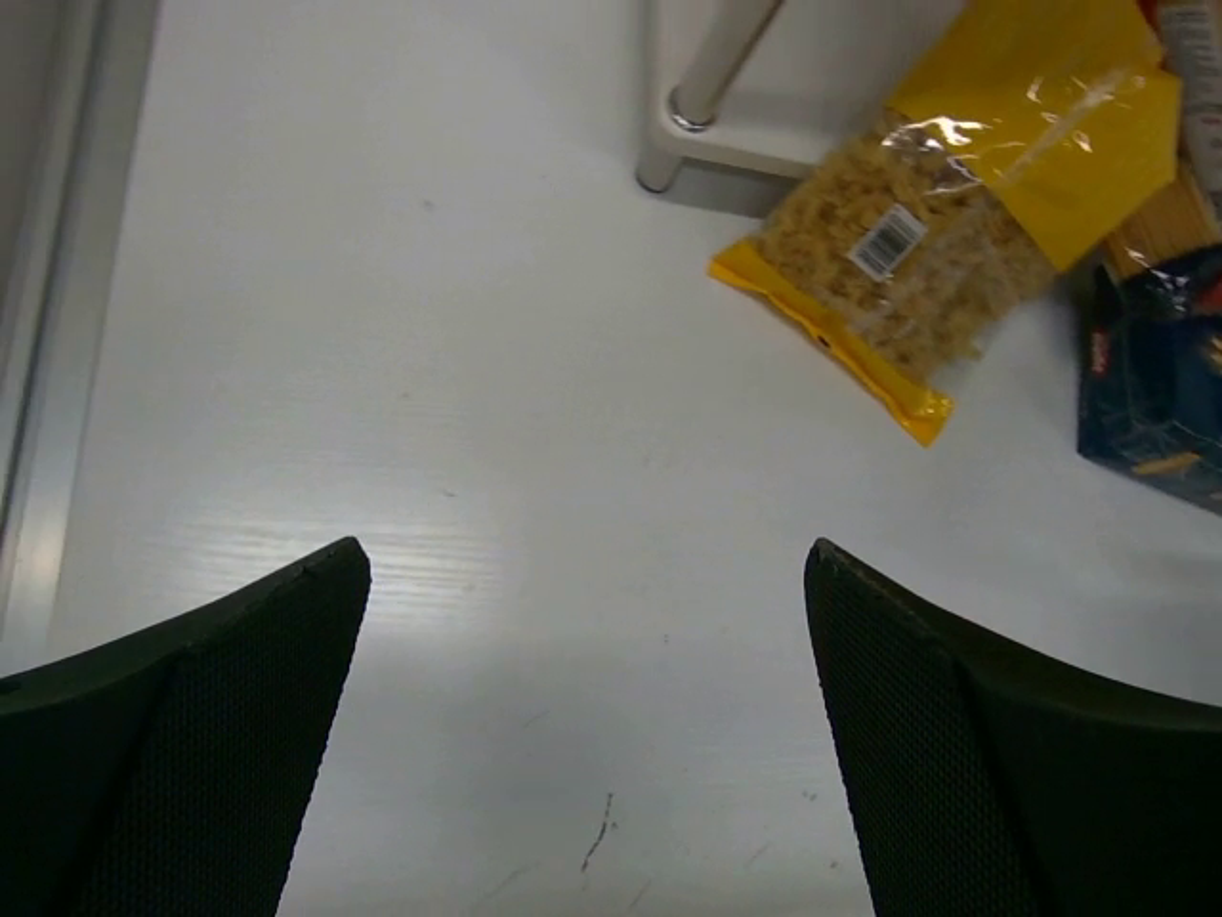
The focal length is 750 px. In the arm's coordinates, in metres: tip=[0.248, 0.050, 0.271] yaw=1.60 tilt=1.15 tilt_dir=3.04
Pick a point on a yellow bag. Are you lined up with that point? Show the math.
Yellow bag: at (1024, 138)
Spot straight below the gripper: (464, 615)
Gap right in the image ≈ 0.266 m
Gap up in the image ≈ 0.245 m
Image right, in the arm's axes = (cos(yaw), sin(yaw)) = (cos(1.60), sin(1.60)) = (-0.029, 1.000)
Image up, in the arm's axes = (-sin(yaw), cos(yaw)) = (-1.000, -0.029)
Move = gap right × image right + gap up × image up = 0.266 × (-0.029, 1.000) + 0.245 × (-1.000, -0.029) = (-0.253, 0.259) m
Target = tip + move = (0.248, 0.050) + (-0.253, 0.259) = (-0.005, 0.309) m
Distance to move = √((-0.253)² + 0.259²) = 0.362 m
Lined up (within 0.02 m)? 0.362 ≥ 0.02, so no
